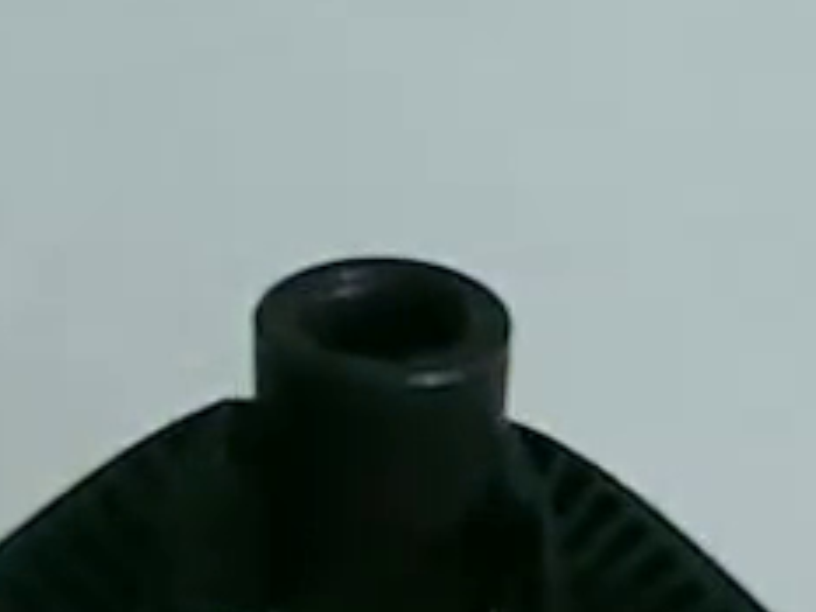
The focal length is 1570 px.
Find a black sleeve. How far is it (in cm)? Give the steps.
Position in the image: (379, 449)
Opposite edges: (262, 521), (524, 503)
Size in pixels = √((524 - 262)² + (521 - 503)²) = 263 px
True size ≈ 2.1 cm
Distance from the camera = focal length · true size / size in pixels = 1570 · 2.1 / 263 = 12.5 cm
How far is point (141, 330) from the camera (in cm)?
19.7
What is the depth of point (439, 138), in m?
0.213
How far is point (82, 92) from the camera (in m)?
0.199
